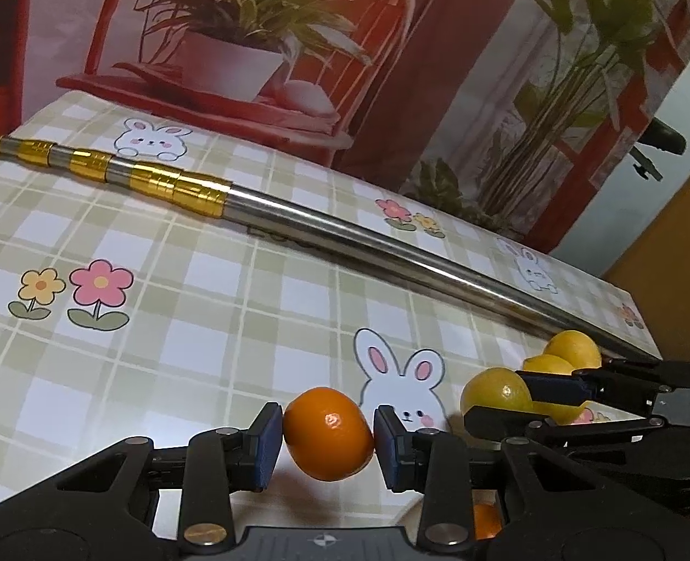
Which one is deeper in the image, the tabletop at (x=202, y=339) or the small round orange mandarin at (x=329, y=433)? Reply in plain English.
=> Of the small round orange mandarin at (x=329, y=433) and the tabletop at (x=202, y=339), the camera is farther from the tabletop.
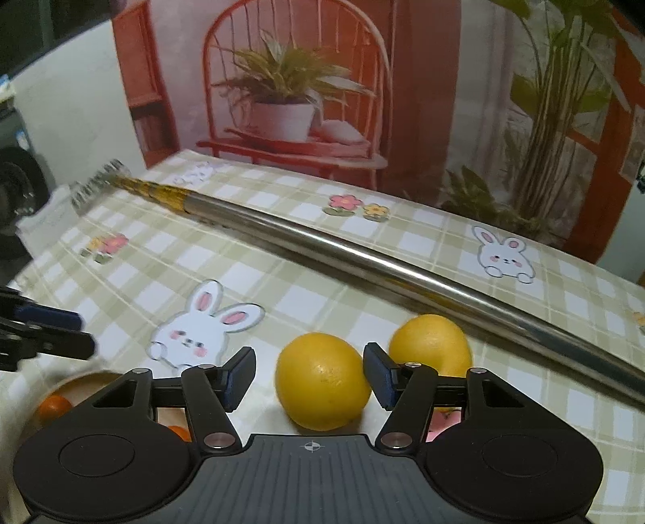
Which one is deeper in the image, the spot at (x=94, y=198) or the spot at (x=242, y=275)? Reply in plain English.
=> Of the spot at (x=242, y=275) and the spot at (x=94, y=198), the camera is farther from the spot at (x=94, y=198).
